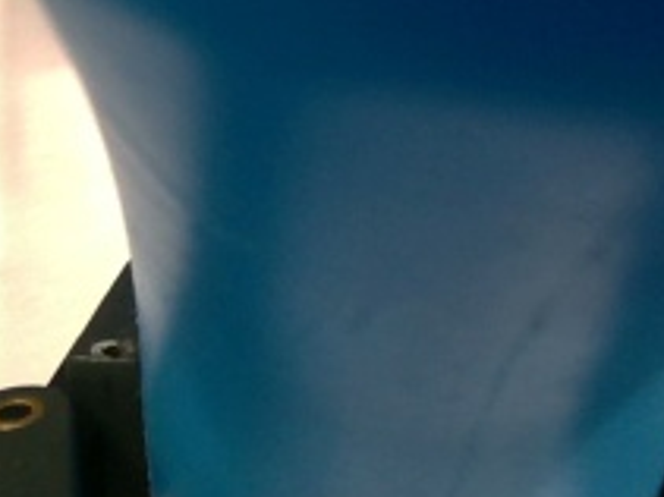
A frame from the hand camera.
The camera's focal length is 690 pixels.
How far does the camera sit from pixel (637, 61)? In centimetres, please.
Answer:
~4.4 cm
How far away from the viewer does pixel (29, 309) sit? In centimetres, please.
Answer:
~24.4 cm
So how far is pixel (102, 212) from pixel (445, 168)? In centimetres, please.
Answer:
~25.5 cm
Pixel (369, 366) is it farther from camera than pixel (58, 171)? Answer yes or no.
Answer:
No
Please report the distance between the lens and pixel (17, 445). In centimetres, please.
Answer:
~6.6 cm
